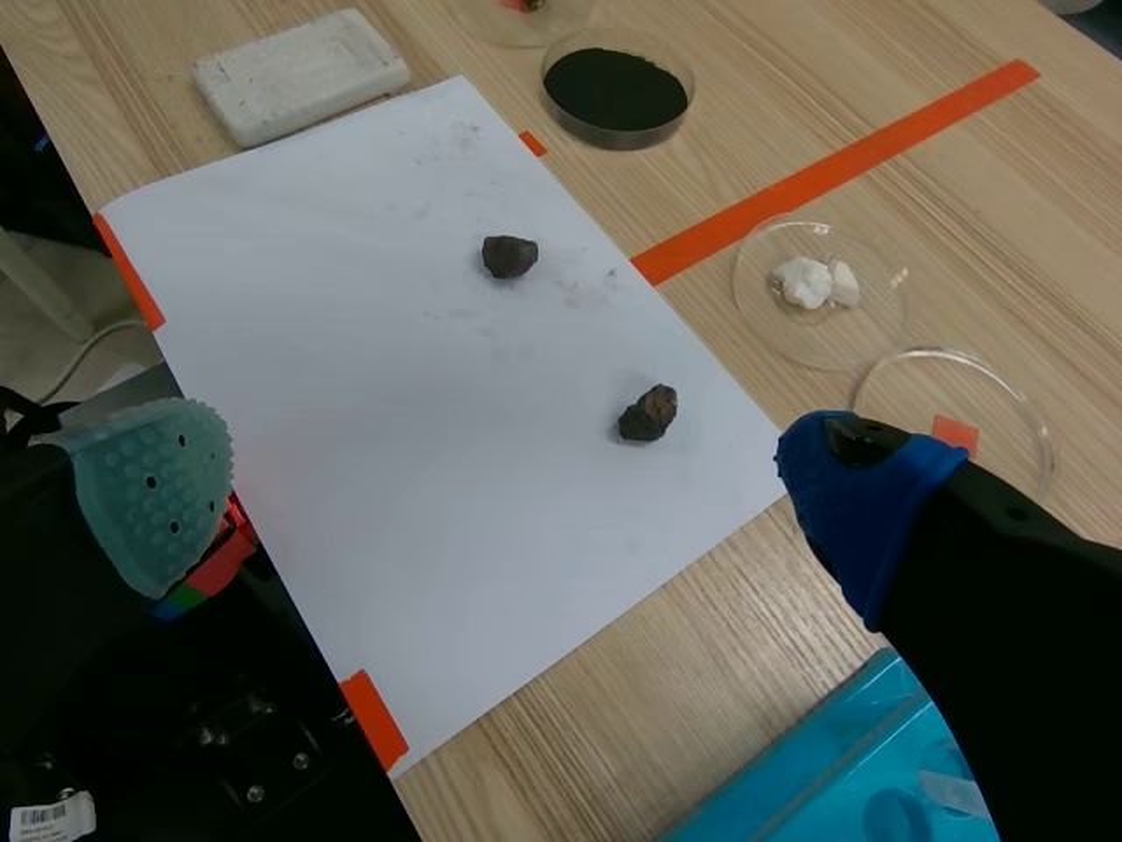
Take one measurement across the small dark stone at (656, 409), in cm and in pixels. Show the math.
Real size ≈ 2.9 cm
Endpoints: (627, 439), (674, 392)
Size in pixels = sqrt((674 - 627)^2 + (439 - 392)^2) = 66 px
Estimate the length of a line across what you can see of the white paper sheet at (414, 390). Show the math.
Real size ≈ 20.8 cm
Endpoints: (240, 497), (627, 262)
Size in pixels = sqrt((627 - 240)^2 + (497 - 262)^2) = 453 px
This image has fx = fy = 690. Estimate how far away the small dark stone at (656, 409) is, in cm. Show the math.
Distance = focal length * real size / size in pixels = 690 * 2.9 / 66 = 30.3 cm
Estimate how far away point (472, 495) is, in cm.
28.7
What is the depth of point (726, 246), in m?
0.357
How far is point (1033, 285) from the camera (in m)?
0.365
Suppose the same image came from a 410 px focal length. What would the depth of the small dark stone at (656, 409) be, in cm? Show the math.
Distance = focal length * real size / size in pixels = 410 * 2.9 / 66 = 18.0 cm
